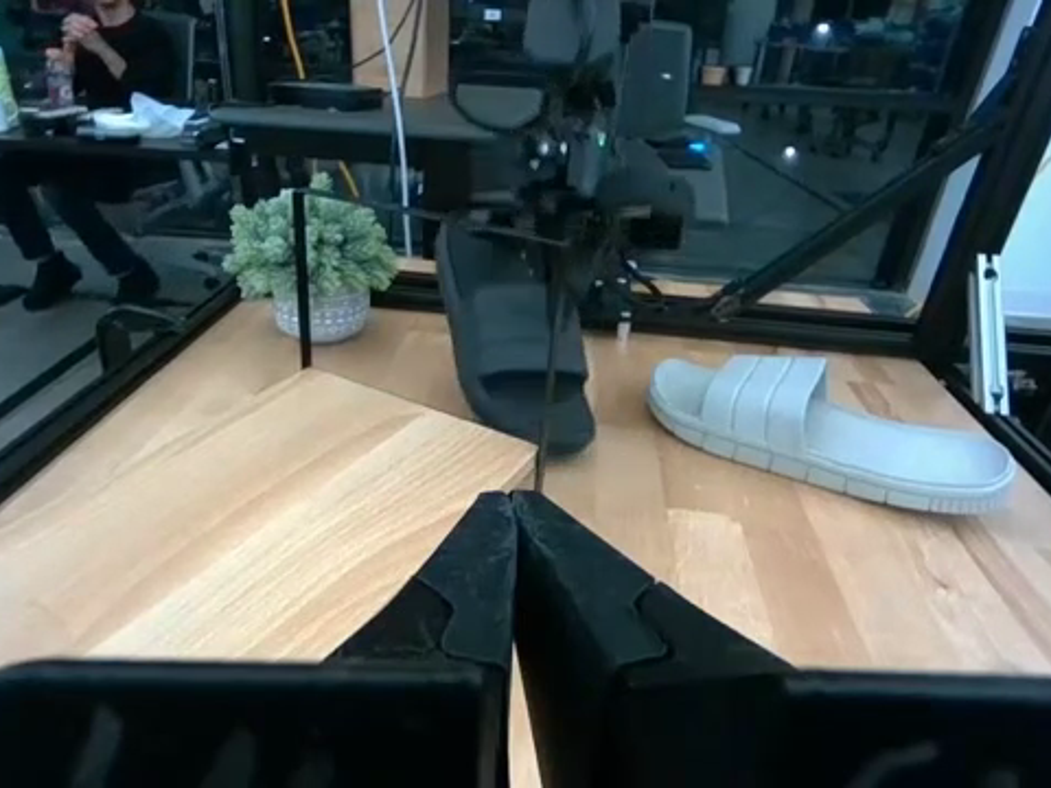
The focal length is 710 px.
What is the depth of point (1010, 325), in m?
0.73
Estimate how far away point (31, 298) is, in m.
2.79
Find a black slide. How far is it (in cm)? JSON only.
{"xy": [491, 283], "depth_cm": 54.9}
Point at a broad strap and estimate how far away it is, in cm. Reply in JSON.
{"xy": [763, 390], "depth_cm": 51.7}
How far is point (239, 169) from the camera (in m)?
1.17
